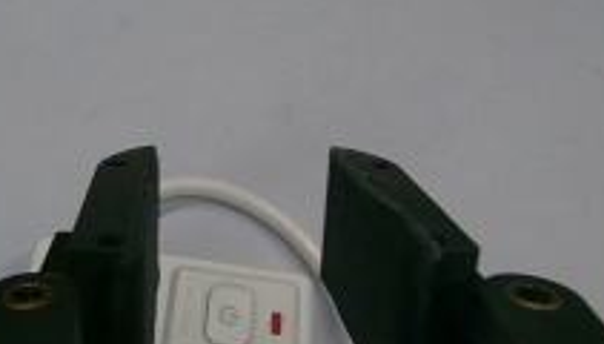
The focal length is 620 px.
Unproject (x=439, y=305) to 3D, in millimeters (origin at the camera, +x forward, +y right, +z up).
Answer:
(82, 17, -17)

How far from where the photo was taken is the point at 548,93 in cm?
29.3

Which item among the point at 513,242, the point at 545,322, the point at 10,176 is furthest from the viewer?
the point at 513,242

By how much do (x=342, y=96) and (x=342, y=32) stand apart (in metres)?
0.037

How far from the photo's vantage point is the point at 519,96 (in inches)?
11.32

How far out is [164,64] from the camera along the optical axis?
25.9cm

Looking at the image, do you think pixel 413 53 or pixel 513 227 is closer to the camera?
pixel 513 227

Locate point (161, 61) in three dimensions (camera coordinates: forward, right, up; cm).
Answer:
(26.0, -6.0, 4.7)

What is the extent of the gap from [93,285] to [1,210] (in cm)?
15.4

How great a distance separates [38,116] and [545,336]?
0.209 metres

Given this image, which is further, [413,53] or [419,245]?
[413,53]

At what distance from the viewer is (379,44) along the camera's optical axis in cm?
28.9

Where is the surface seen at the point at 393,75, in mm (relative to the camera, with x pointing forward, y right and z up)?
(280, 38, 41)

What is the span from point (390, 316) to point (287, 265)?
0.132 metres

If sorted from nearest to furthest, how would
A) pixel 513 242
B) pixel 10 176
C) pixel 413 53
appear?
pixel 10 176 → pixel 513 242 → pixel 413 53

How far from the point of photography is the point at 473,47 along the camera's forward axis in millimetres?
300

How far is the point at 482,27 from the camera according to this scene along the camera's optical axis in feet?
1.013

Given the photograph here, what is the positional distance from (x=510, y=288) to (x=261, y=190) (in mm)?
159

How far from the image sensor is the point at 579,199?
0.262 meters

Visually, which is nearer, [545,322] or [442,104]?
[545,322]

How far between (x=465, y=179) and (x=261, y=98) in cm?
8.6

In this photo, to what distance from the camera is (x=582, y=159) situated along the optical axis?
0.275m

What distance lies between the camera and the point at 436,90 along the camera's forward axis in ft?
0.918
